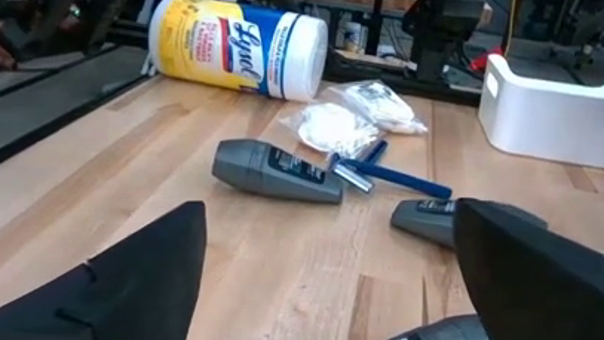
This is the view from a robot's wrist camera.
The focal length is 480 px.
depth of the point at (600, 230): 42.8 cm
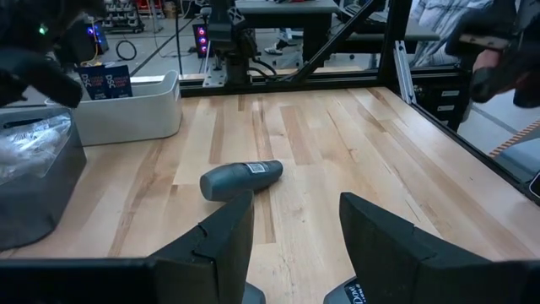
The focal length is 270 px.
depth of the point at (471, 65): 67.3 cm
